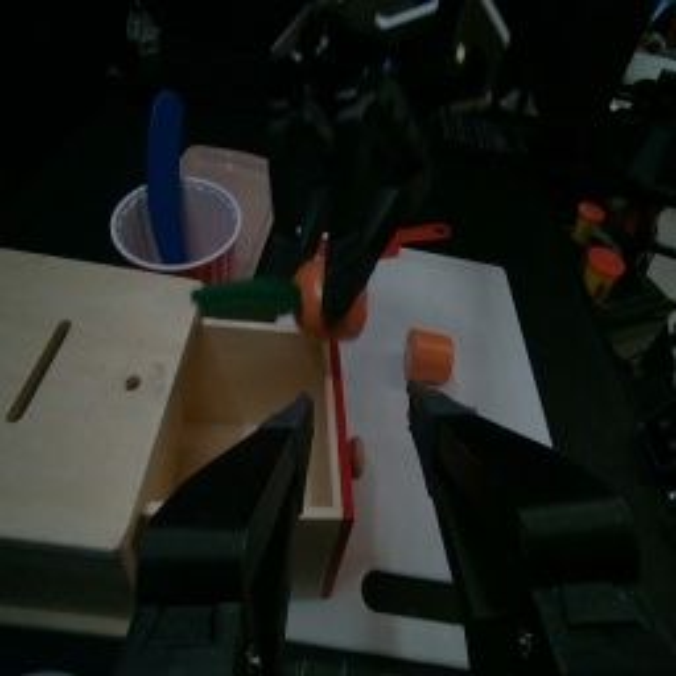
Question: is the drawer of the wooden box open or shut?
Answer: open

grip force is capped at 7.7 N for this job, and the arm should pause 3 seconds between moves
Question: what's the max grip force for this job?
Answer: 7.7 N

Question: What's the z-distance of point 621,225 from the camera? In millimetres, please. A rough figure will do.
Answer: 765

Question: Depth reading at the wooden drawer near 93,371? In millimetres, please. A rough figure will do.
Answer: 215

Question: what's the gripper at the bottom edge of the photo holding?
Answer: nothing, its two jaws are apart and empty.

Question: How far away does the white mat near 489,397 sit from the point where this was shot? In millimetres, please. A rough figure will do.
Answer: 352

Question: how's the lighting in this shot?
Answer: dim and rather dark

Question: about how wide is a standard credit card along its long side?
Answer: about 8.6 cm

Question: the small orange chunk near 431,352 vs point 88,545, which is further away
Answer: small orange chunk near 431,352

